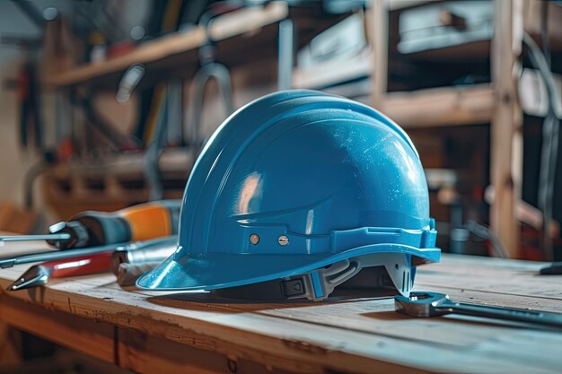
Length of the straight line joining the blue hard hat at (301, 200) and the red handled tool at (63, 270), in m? In the real scene, the blue hard hat at (301, 200) and the red handled tool at (63, 270) are separated by 0.292 m, point to point.
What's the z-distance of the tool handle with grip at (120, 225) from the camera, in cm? From the viewpoint of this photo, the tool handle with grip at (120, 225) is 113.8 cm away.
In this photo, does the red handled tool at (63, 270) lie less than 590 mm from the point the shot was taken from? No.
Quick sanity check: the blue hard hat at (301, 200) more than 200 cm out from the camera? No.
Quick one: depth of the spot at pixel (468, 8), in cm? The spot at pixel (468, 8) has a depth from the camera of 155.1 cm.
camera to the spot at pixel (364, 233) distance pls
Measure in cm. The camera is separated from the spot at pixel (364, 233) by 85.3 cm.
